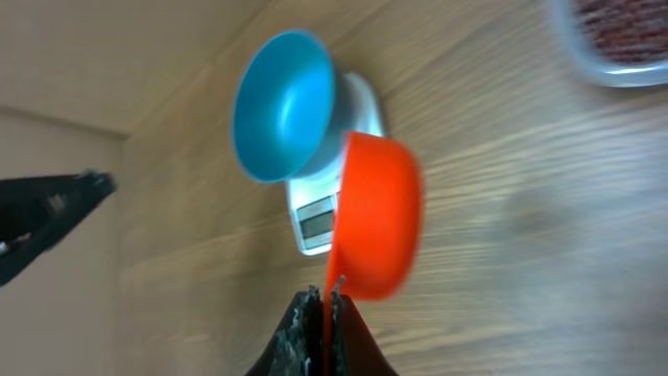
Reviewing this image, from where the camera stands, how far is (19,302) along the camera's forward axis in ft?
2.42

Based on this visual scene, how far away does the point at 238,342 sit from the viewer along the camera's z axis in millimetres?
528

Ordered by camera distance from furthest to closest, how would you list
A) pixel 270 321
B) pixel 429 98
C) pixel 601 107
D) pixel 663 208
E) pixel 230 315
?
pixel 230 315 > pixel 270 321 > pixel 429 98 > pixel 601 107 > pixel 663 208

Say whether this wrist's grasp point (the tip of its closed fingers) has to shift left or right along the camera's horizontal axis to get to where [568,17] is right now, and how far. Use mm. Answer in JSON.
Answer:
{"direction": "right", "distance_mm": 159}

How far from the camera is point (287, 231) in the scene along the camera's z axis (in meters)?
0.48

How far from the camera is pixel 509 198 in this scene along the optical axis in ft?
0.99

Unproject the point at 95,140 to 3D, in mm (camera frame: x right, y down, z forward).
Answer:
(-646, -126, 921)

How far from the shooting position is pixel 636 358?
23.7 cm

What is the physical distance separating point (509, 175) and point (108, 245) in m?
0.98

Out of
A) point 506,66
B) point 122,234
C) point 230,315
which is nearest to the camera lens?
point 506,66

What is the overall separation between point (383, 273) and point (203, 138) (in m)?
0.64

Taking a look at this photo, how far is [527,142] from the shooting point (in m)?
0.30

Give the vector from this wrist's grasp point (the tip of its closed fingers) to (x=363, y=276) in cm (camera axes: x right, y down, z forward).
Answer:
(1.0, -0.8, 0.8)

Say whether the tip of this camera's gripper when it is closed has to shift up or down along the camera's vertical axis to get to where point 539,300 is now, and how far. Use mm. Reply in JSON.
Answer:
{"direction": "down", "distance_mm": 59}

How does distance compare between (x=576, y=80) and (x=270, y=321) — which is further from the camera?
(x=270, y=321)

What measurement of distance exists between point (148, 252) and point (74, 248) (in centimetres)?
22.4

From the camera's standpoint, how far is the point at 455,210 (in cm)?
33.2

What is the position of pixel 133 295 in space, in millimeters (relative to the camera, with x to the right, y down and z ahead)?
(-478, 262, 811)

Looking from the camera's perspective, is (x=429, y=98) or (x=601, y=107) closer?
(x=601, y=107)

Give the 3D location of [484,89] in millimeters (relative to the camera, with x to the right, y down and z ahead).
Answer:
(149, -94, 326)

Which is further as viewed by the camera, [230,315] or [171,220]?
[171,220]

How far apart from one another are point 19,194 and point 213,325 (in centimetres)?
43.0

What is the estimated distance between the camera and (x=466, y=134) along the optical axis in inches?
13.12

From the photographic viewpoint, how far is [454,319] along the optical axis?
1.050 feet

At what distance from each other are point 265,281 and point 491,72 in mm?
398

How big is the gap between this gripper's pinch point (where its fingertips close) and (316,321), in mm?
17

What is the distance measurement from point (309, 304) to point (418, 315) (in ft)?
0.97
